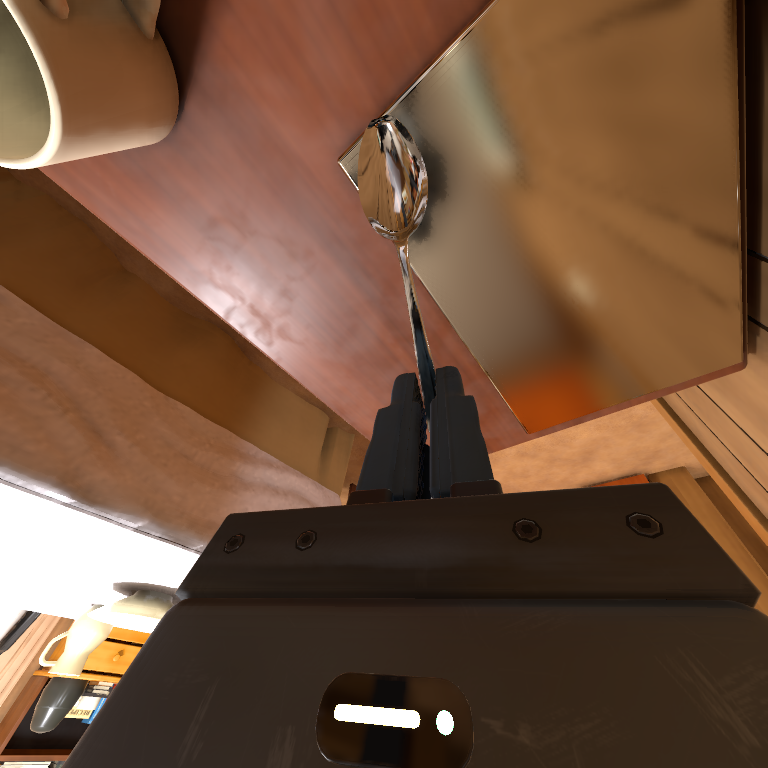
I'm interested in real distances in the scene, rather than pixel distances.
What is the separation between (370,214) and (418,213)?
21 mm

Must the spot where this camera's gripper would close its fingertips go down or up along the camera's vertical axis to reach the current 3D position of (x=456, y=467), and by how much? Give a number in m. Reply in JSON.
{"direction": "down", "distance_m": 0.018}

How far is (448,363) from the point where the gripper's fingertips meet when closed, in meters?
0.176

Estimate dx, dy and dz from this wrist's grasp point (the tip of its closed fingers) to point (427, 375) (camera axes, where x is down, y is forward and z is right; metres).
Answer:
(-0.009, -0.004, -0.002)

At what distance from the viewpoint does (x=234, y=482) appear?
31.26 inches

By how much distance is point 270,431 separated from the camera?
40.00 inches

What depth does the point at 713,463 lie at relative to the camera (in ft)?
1.799

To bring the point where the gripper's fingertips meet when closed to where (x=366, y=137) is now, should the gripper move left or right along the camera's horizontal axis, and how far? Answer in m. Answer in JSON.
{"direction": "left", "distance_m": 0.030}

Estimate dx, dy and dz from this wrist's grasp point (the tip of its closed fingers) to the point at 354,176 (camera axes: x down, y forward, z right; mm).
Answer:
(-144, 53, -43)

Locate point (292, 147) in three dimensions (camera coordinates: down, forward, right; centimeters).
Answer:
(-15.9, 20.6, -6.1)

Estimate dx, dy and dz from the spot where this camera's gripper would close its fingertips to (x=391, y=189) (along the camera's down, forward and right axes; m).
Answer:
(-0.089, -0.020, -0.020)

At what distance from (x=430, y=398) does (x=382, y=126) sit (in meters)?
0.116

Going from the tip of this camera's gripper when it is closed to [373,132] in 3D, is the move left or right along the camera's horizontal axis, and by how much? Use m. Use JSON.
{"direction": "left", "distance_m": 0.027}

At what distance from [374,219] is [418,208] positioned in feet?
0.062

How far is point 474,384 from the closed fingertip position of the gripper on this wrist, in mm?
201

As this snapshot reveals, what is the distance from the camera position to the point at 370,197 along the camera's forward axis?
13.1 centimetres

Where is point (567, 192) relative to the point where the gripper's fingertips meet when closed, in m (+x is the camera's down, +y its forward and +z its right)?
(-0.132, 0.051, 0.098)

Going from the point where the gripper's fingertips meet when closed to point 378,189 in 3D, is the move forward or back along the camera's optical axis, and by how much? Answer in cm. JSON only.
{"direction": "back", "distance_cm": 2.0}

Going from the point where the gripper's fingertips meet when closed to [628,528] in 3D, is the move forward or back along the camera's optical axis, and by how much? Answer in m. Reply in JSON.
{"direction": "back", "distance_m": 0.102}

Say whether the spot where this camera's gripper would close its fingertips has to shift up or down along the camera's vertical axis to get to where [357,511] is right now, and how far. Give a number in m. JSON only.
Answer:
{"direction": "down", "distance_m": 0.023}
